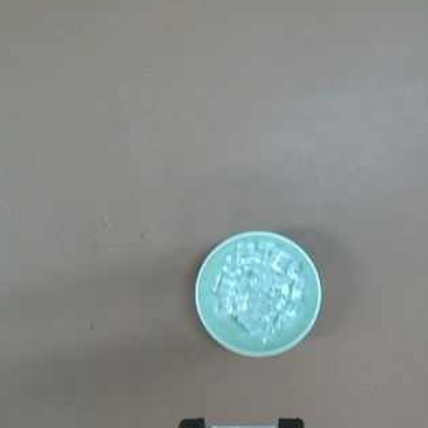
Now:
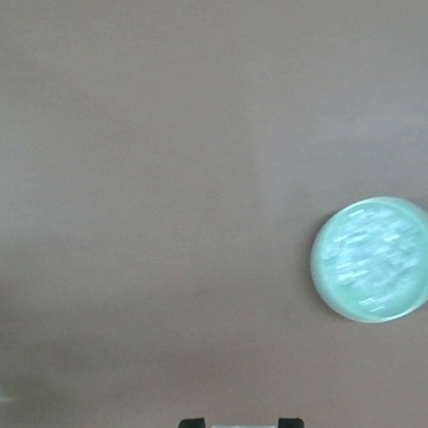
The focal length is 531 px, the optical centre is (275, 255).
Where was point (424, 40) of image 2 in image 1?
[302, 64]
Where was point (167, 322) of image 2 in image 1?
[56, 359]
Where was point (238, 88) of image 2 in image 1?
[114, 119]
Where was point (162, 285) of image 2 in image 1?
[48, 322]
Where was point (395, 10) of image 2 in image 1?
[271, 34]
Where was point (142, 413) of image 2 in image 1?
out of view
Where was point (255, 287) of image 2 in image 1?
[143, 322]
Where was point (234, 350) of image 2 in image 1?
[126, 385]
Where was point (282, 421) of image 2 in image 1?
on the gripper
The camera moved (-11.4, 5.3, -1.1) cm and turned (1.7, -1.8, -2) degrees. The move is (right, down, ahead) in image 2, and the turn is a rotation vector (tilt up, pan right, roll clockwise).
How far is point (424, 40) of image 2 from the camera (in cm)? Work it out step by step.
Same point in image 1: (302, 64)
Lens distortion: small
With the camera's turn undone = (302, 64) rotated by (-1.7, 1.8, 2) degrees = (325, 83)
Shift in x = 325 − 424 = -99 px
Pixels from centre = 325 − 275 = 50 px
Depth = (focal length × move right − pixels from centre × move ahead) ÷ shift = (531 × (-11.4) − 50 × (-1.1)) ÷ (-99) = (-6053.4 − (-55)) ÷ (-99) = -5998.4 ÷ (-99) = 60.6 cm
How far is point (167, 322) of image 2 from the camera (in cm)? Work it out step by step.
Same point in image 1: (56, 359)
Lens distortion: small
With the camera's turn undone = (56, 359) rotated by (-1.7, 1.8, 2) degrees = (70, 367)
Shift in x = 70 − 167 = -97 px
Pixels from centre = 70 − 275 = -205 px
Depth = (focal length × move right − pixels from centre × move ahead) ÷ shift = (531 × (-11.4) − (-205) × (-1.1)) ÷ (-97) = (-6053.4 − 225.5) ÷ (-97) = -6278.9 ÷ (-97) = 64.7 cm
